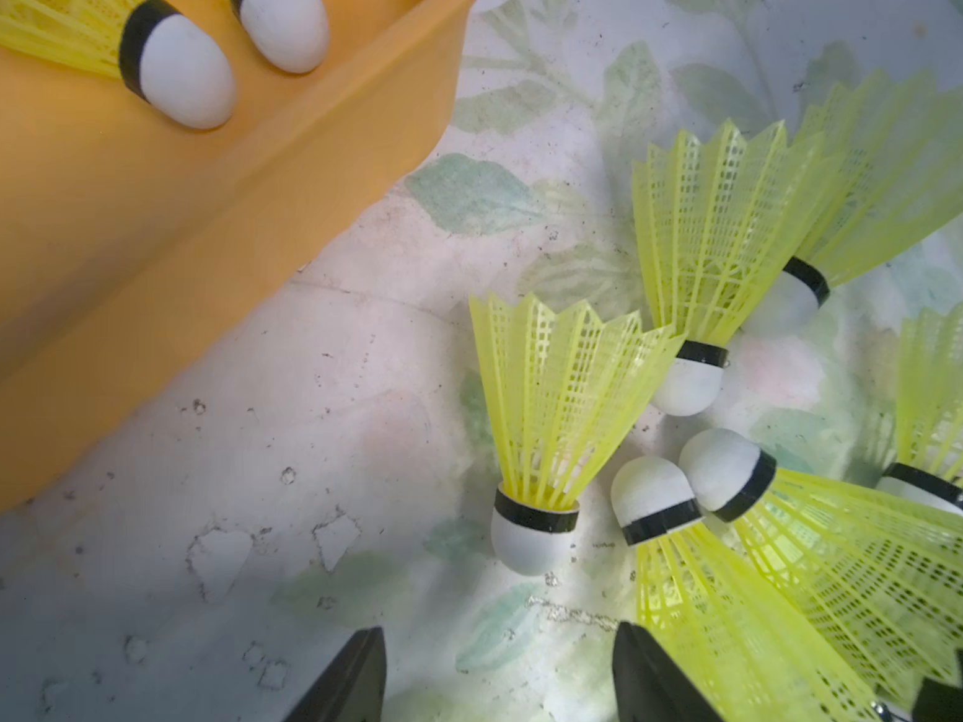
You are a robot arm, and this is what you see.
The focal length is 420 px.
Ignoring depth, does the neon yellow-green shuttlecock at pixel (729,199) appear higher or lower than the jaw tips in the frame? higher
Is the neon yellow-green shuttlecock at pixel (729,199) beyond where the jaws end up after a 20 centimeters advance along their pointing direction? no
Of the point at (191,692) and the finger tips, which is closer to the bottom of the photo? the point at (191,692)
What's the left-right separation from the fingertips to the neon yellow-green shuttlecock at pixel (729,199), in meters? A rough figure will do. 0.08 meters right
